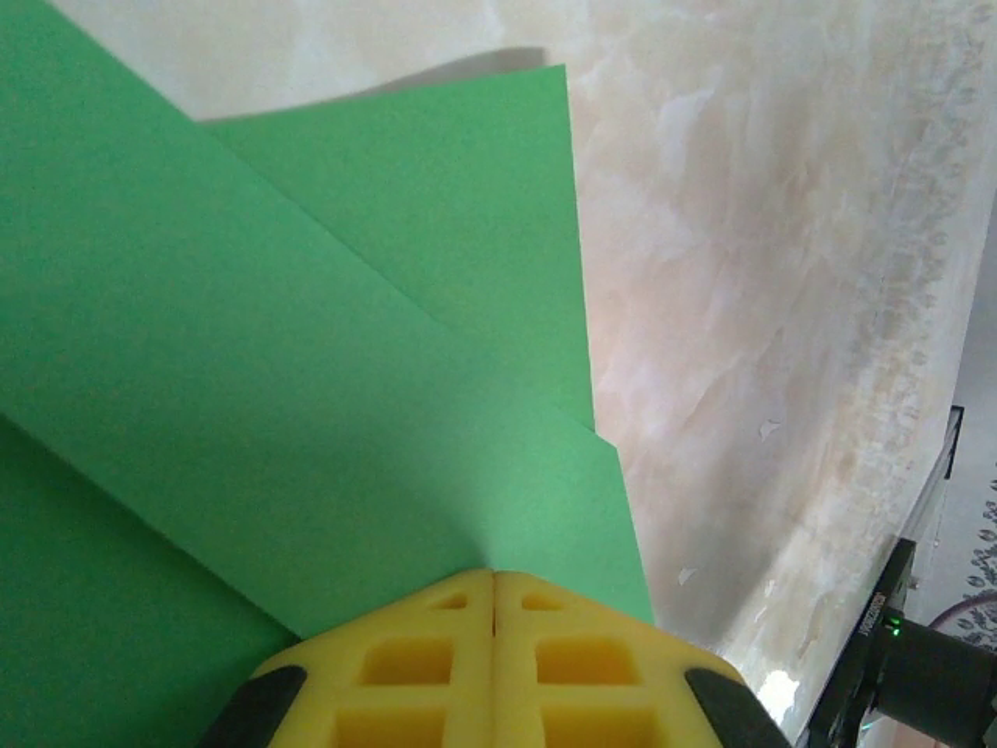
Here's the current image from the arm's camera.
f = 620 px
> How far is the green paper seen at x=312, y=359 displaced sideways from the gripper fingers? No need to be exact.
left 2cm
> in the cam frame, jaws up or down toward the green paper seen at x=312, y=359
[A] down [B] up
B
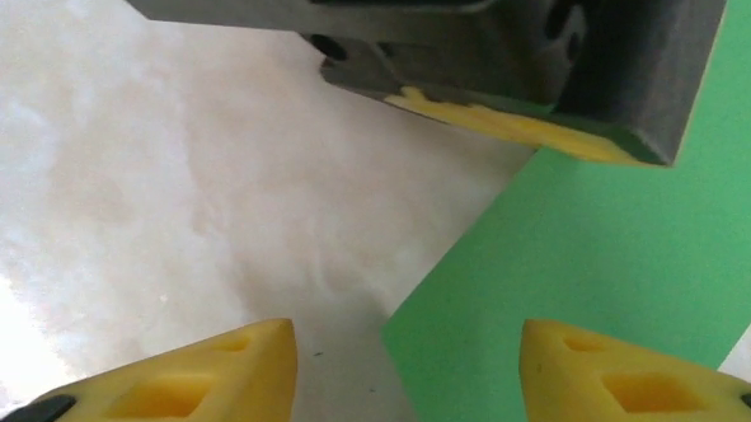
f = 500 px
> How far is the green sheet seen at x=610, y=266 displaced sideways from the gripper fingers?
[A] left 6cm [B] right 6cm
B
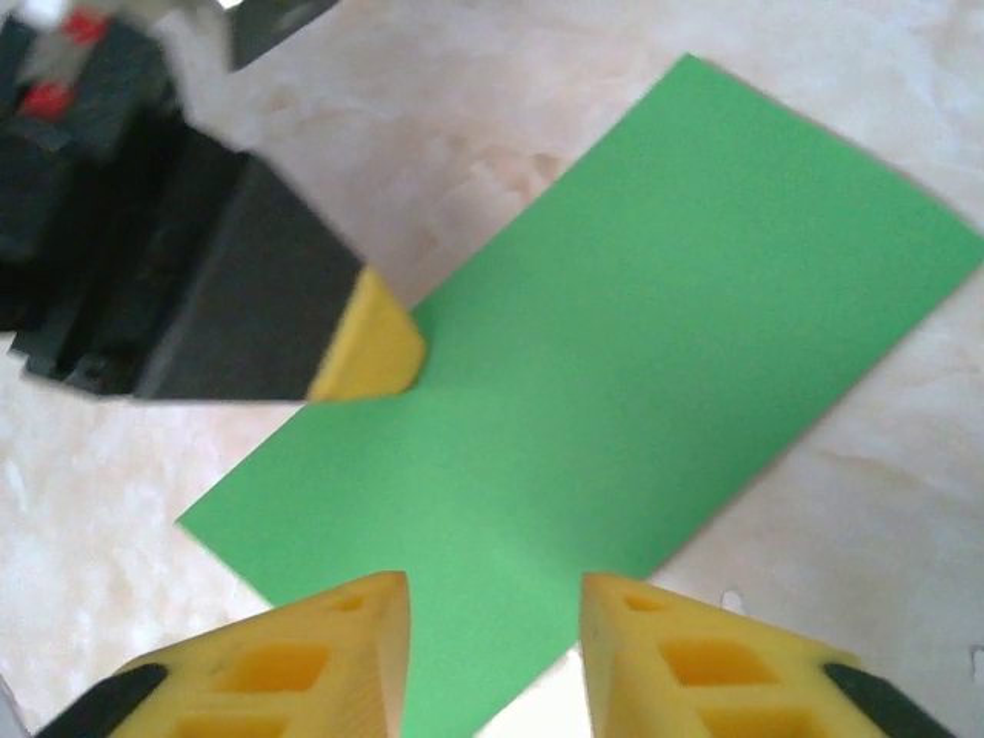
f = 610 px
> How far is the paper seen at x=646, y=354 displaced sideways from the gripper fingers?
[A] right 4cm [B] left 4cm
A
